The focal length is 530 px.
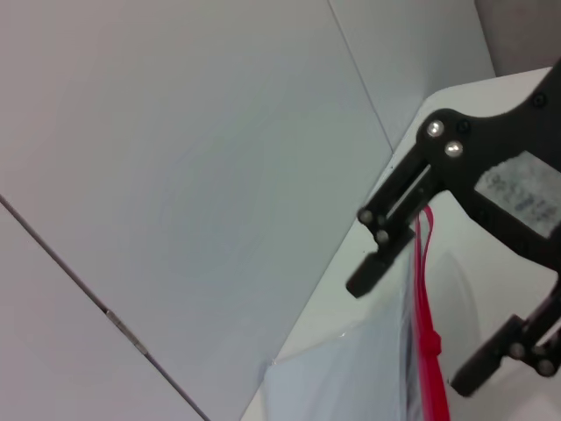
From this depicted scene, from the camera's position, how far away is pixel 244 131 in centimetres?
46.9

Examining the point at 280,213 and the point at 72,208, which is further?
the point at 280,213

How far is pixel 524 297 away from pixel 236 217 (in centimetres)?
23.7

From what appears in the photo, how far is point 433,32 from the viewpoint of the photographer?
29.93 inches

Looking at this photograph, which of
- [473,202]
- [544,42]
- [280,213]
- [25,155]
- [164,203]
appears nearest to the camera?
[473,202]

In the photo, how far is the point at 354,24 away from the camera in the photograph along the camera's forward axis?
23.77 inches

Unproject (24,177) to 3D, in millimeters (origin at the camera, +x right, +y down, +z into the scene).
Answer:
(-152, -21, 327)

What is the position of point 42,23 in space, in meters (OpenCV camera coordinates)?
(-0.145, -0.118, 0.336)

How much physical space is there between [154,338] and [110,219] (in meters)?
0.095

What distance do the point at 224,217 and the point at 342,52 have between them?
0.252 meters

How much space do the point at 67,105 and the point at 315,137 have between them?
0.265 meters

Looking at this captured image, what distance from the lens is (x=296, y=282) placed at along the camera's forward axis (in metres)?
0.520

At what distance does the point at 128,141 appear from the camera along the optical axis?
1.251 feet

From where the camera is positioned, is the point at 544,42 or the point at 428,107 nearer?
the point at 428,107

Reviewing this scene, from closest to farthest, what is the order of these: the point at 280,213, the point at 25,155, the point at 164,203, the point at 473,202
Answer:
the point at 473,202 < the point at 25,155 < the point at 164,203 < the point at 280,213

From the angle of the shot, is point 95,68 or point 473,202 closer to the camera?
point 473,202

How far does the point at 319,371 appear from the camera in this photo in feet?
1.490

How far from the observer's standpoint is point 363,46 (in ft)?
2.027

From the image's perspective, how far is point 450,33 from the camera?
80.7 centimetres

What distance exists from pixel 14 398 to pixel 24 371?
0.016 m

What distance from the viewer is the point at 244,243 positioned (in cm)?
46.9

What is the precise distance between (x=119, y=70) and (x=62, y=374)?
20.7 centimetres

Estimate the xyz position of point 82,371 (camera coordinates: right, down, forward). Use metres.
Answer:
(-0.126, 0.104, 0.353)
